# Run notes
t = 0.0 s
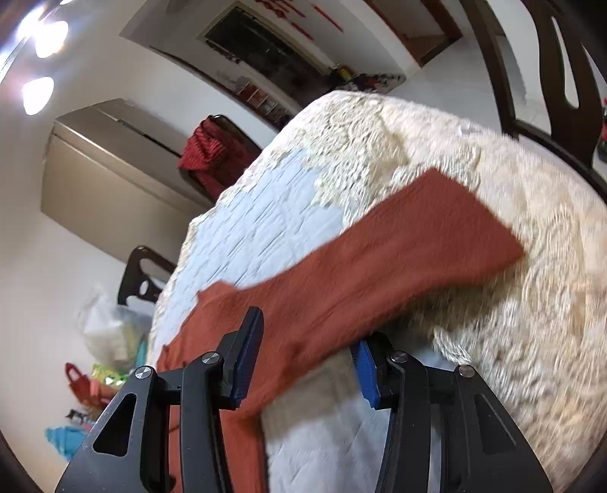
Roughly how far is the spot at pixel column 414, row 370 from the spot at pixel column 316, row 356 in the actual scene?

0.053 m

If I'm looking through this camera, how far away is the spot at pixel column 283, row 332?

0.134 m

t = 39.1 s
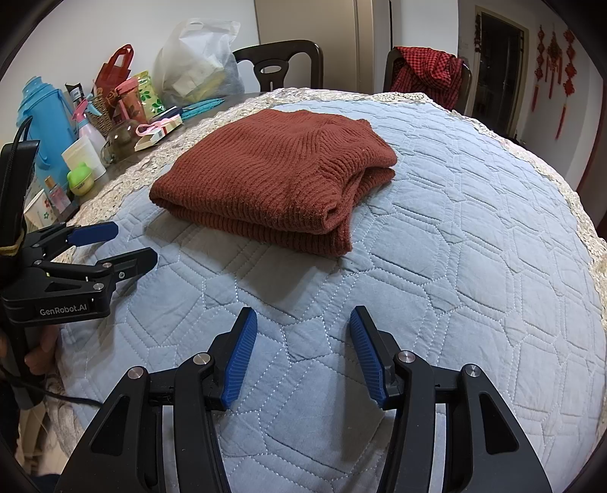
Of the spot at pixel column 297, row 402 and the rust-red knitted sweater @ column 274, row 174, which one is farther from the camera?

The rust-red knitted sweater @ column 274, row 174

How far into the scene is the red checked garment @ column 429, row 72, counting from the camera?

0.568 m

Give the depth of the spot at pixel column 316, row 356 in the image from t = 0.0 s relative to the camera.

0.108 m

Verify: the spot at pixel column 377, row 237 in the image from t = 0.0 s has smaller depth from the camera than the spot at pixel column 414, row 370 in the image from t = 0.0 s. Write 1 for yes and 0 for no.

0

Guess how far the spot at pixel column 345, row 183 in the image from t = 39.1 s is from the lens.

0.139 m

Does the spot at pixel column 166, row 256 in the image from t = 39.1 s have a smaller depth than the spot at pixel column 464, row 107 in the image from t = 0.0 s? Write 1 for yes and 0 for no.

1

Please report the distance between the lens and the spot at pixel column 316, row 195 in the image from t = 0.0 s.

0.198 m

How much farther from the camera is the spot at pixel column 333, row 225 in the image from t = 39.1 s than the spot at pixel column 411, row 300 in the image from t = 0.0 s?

0.036 m

